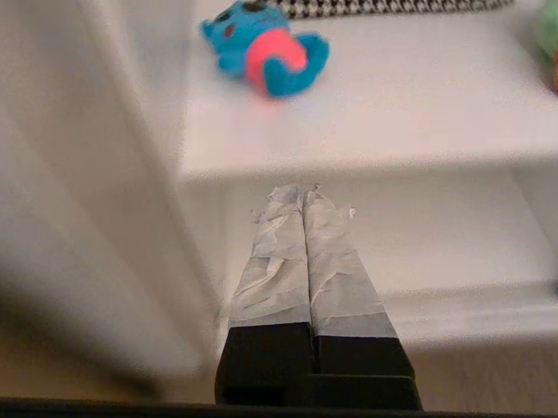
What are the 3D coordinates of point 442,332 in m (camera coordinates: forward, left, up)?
(0.778, -0.332, -0.254)

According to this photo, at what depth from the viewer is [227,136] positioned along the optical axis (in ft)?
1.56

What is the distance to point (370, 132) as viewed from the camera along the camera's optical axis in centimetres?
47.7

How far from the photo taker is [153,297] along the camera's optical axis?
1.464ft

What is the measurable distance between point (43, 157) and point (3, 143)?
0.03 metres

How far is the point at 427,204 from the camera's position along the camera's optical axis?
0.95 metres

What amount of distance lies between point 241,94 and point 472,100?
12.15 inches

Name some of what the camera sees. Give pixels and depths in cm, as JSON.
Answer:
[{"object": "shelf", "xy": [412, 140], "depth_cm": 46.9}, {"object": "teal bear", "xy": [267, 51], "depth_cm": 48.8}]

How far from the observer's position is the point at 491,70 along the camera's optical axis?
546mm

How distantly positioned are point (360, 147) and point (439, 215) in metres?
0.56

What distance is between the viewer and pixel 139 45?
33.3 cm

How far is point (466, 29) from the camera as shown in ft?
1.98

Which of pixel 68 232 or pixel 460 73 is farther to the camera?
pixel 460 73

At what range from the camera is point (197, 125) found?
486 millimetres

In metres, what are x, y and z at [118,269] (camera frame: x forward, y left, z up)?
(0.373, 0.162, -0.061)

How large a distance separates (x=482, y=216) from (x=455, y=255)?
135 mm

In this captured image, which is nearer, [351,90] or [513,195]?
[351,90]

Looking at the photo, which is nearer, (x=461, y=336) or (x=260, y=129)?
(x=260, y=129)
